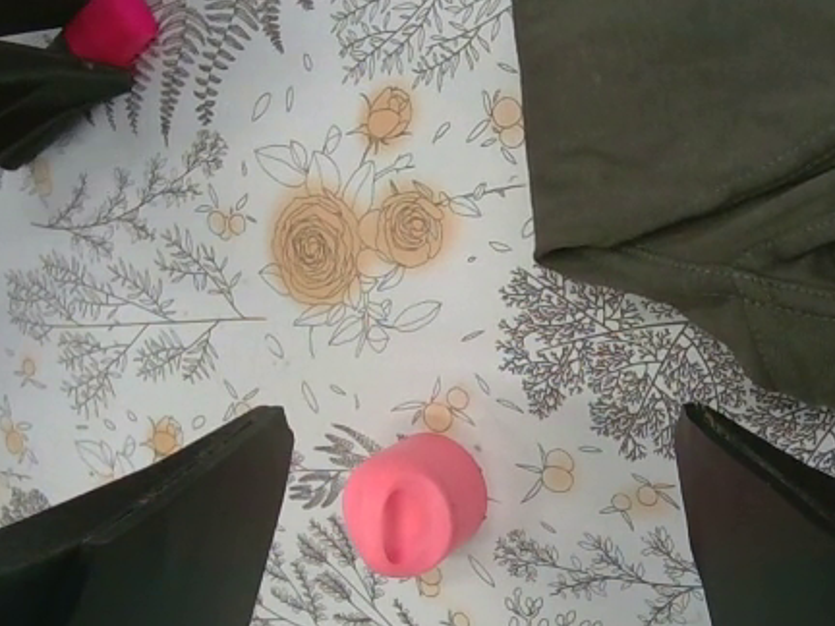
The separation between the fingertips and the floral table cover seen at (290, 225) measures 16.5 centimetres.
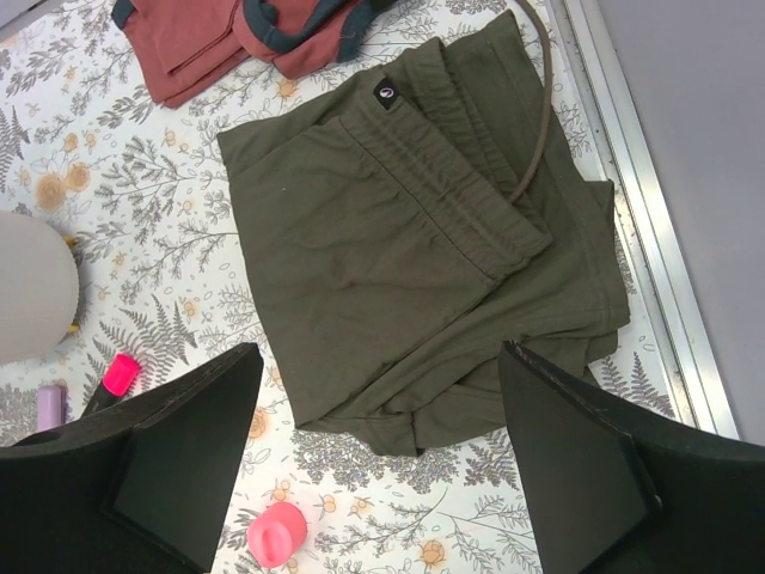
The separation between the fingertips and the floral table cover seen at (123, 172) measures 42.2 centimetres.
